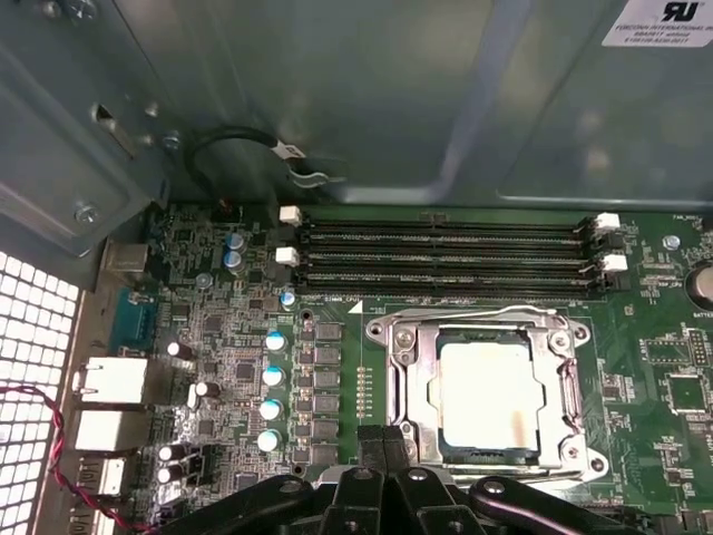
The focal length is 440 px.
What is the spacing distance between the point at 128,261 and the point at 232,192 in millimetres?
55

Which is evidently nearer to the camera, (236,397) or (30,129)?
(30,129)

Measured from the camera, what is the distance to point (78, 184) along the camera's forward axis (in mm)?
138

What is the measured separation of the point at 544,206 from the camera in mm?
219

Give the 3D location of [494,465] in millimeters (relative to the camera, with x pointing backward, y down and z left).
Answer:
(-180, 79, -57)

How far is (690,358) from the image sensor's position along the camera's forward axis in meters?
0.200

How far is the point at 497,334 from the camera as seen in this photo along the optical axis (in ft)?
0.645

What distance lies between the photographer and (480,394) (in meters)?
0.186

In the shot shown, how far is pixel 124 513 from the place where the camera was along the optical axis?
171mm

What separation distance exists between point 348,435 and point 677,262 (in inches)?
7.05

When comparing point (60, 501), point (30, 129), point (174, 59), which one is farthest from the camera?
point (60, 501)

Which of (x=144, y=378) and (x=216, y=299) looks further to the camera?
(x=216, y=299)

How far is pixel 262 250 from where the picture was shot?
214mm

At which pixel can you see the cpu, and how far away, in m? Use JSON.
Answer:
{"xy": [490, 385], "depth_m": 0.187}

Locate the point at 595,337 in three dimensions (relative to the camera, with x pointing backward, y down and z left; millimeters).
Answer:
(-202, 30, -111)

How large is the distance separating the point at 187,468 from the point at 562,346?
16.6 cm

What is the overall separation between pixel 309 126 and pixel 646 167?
0.144m

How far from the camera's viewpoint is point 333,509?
0.091 m
